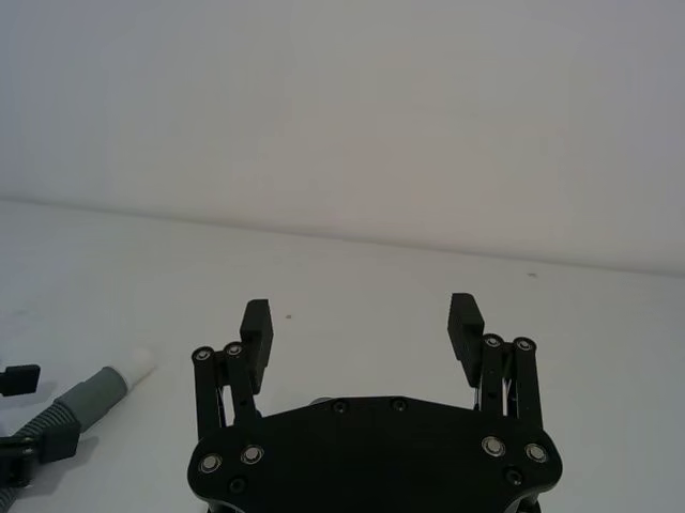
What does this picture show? It shows an open black robot gripper in front of a white surface and a pale wall, with a grey ribbed hose with a white tip and some black parts at the left edge.
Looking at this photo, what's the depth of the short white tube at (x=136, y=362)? 313 mm
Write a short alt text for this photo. A black two-fingered gripper held open over a plain white surface, with a grey ribbed hose at the left.
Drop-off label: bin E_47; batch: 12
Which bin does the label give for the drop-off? Bin E_47
